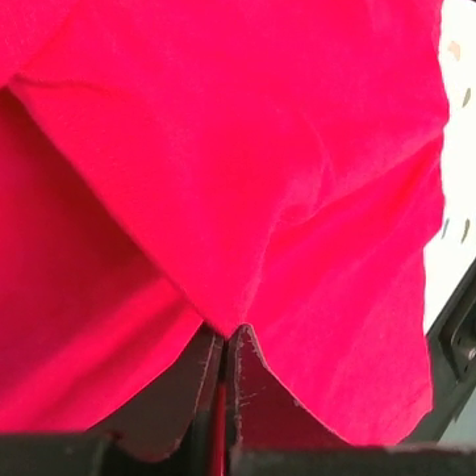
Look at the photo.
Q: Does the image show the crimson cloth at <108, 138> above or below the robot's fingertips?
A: Above
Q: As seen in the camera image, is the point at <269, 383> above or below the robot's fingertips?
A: Below
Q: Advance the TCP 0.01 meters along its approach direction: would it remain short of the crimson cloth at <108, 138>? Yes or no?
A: Yes
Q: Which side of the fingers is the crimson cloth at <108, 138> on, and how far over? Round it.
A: Left: 0.03 meters
